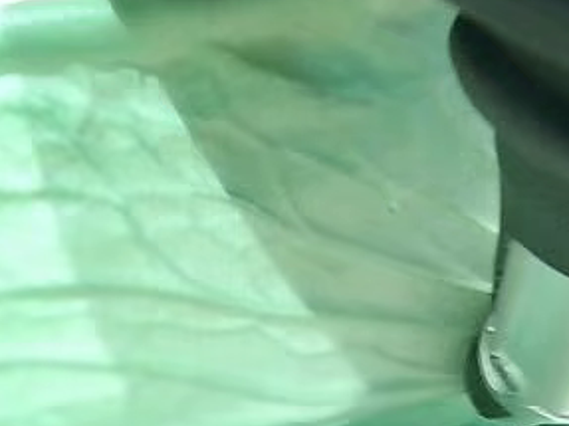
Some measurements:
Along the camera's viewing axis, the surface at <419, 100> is 4.8 in out.
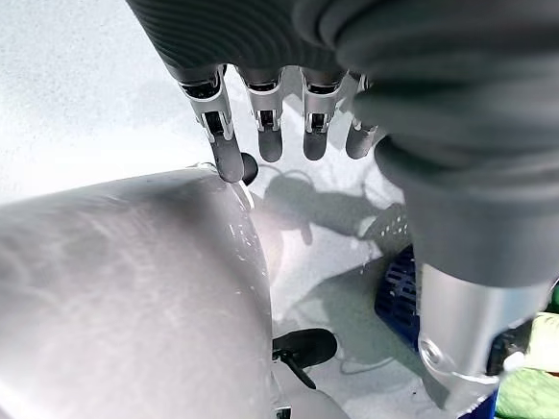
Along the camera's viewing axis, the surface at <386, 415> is 26.7 in out.
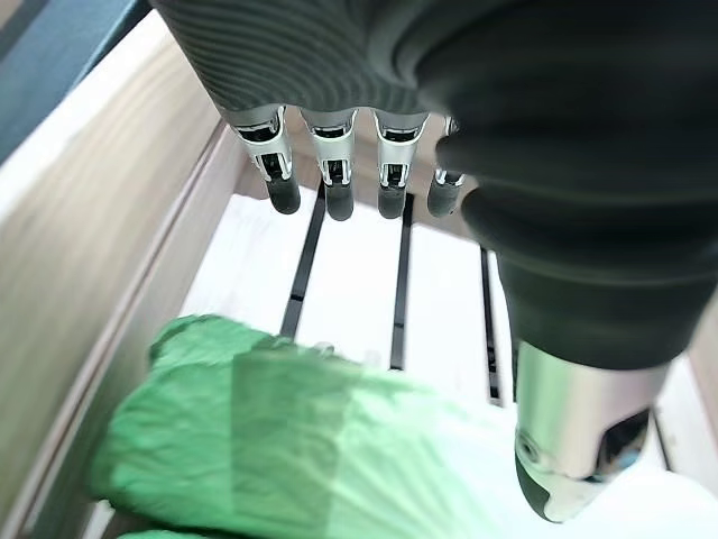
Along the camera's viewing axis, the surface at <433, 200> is 6.9 in out.
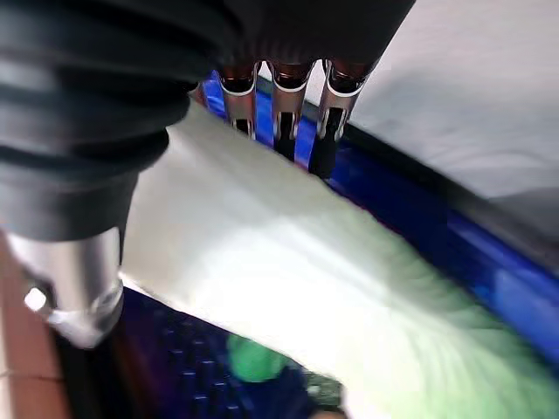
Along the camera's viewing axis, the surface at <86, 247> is 2.4 in out.
